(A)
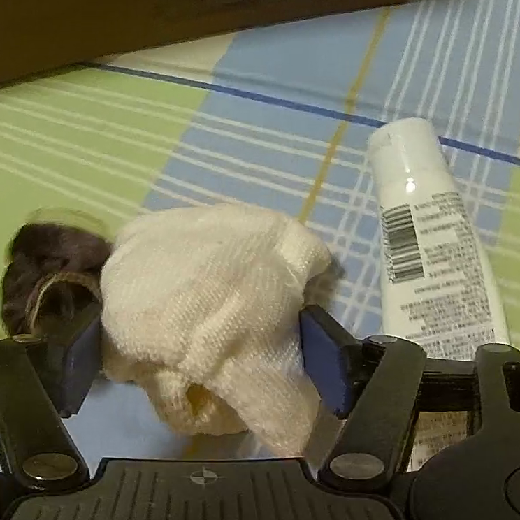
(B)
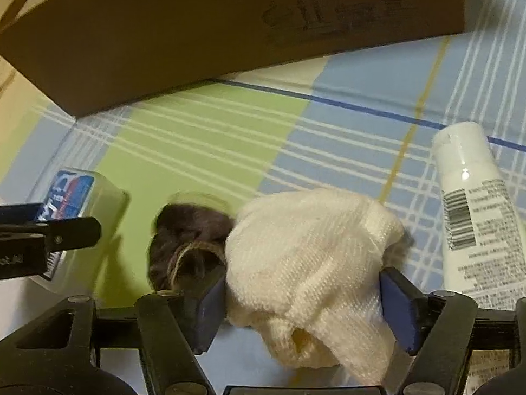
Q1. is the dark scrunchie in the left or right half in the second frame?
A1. left

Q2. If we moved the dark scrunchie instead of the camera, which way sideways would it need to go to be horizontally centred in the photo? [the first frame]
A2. right

